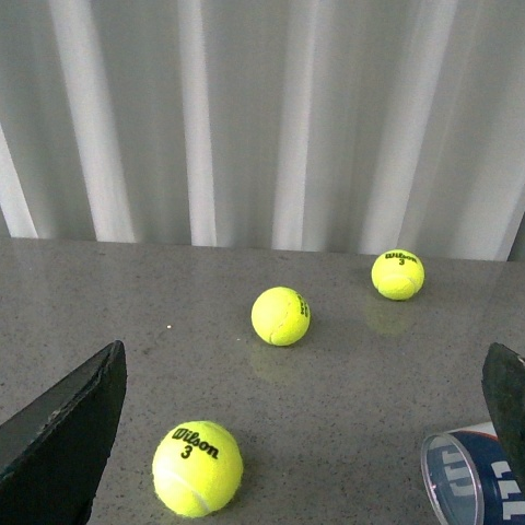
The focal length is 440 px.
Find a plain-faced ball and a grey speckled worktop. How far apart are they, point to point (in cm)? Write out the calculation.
Plain-faced ball: pixel (282, 315), depth ~ 48.1 cm
Grey speckled worktop: pixel (44, 296), depth ~ 56.7 cm
Difference in the image plane ~ 30.7 cm
Depth difference = 56.7 - 48.1 = 8.6 cm
Total distance = sqrt(difference in the image plane**2 + depth difference**2) = sqrt(30.7**2 + 8.6**2) = 31.9 cm
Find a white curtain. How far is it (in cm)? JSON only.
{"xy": [241, 109], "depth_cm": 60.9}
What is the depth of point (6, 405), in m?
0.415
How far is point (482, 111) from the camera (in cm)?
60.9
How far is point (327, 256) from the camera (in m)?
0.703
